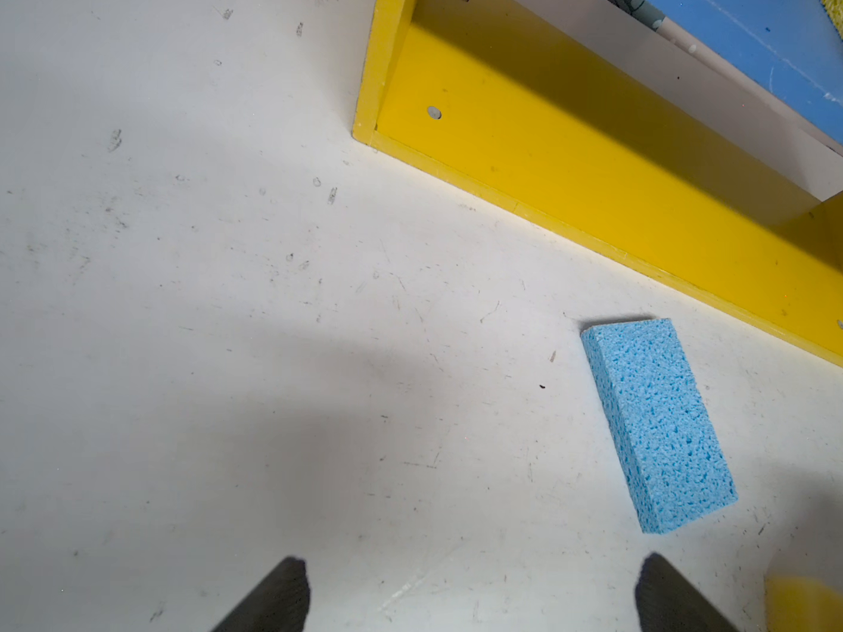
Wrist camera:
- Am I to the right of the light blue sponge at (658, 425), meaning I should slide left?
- No.
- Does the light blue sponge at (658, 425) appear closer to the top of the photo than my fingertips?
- Yes.
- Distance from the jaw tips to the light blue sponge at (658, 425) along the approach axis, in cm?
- Close to 14.1 centimeters.
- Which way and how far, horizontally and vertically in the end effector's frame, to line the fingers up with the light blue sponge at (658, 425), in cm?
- Go 11.8 centimeters to the right and 6.8 centimeters down.
